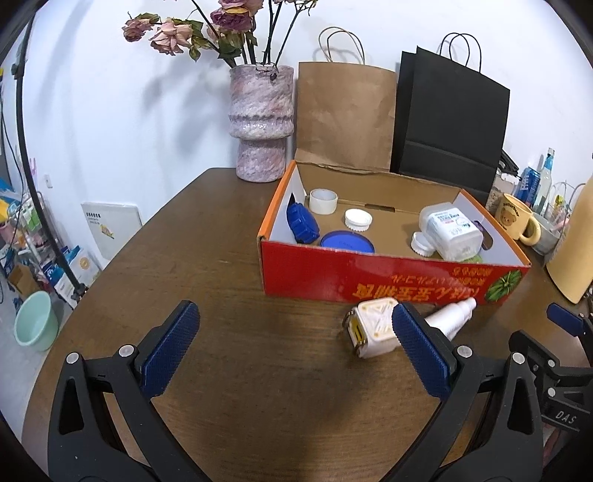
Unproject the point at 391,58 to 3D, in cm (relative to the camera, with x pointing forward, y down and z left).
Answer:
(35.2, -38.6, -21.2)

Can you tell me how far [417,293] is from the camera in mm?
197

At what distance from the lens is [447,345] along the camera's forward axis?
2.47 inches

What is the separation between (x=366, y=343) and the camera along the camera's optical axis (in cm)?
15.3

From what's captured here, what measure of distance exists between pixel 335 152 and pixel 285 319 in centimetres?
35.1

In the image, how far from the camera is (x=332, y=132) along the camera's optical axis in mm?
418

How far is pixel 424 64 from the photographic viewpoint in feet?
0.91

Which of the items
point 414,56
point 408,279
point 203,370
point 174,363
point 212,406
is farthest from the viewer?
point 414,56

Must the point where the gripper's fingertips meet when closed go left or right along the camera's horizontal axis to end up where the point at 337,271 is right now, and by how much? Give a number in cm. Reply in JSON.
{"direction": "right", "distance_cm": 3.6}

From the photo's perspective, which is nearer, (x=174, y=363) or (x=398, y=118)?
(x=174, y=363)

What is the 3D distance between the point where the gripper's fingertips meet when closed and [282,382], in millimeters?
81

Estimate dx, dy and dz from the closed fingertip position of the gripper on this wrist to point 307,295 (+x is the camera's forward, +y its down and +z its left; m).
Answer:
(0.082, 0.022, -0.013)

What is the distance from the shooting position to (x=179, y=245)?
277 mm

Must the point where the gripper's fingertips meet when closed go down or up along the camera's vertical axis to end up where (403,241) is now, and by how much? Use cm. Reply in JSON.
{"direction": "up", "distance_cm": 2.5}

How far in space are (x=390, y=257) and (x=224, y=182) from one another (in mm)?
377

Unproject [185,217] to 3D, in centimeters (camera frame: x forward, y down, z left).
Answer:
(33.4, -2.8, 17.3)

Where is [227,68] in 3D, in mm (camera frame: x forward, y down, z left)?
(409, -385, 155)

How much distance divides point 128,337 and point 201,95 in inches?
20.94

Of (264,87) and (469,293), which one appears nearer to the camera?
(469,293)

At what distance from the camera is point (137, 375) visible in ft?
0.17

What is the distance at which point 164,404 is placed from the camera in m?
0.12

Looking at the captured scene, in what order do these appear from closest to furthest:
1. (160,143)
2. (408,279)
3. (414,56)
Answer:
1. (408,279)
2. (414,56)
3. (160,143)

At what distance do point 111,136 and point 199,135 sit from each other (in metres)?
0.36

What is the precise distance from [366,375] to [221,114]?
1.856 ft

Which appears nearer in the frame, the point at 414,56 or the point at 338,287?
the point at 338,287

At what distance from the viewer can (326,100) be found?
0.39m

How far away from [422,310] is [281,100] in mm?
392
